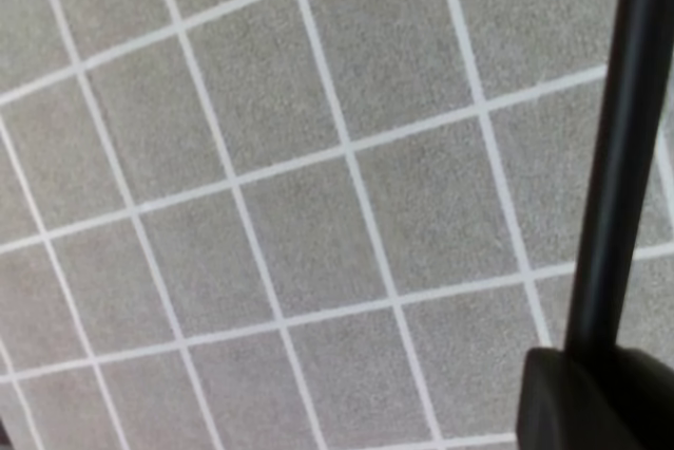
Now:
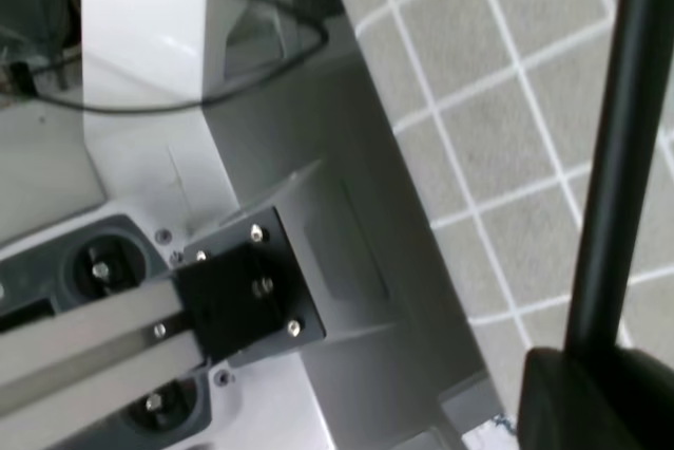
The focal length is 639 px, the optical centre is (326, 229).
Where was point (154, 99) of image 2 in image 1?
out of view
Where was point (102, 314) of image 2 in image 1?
out of view
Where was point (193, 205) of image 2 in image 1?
out of view
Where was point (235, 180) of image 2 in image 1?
out of view
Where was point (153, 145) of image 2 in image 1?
out of view
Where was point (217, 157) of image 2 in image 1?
out of view
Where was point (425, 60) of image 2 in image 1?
out of view
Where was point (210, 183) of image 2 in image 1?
out of view
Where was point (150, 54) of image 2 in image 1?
out of view
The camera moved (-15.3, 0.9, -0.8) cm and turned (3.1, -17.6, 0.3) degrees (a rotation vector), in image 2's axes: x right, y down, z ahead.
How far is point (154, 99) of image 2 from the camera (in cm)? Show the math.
In image 1: out of view, so can't triangulate
Depth by eye ≈ 38.9 cm
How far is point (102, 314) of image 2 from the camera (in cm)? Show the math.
In image 1: out of view, so can't triangulate
Depth by eye ≈ 25.5 cm
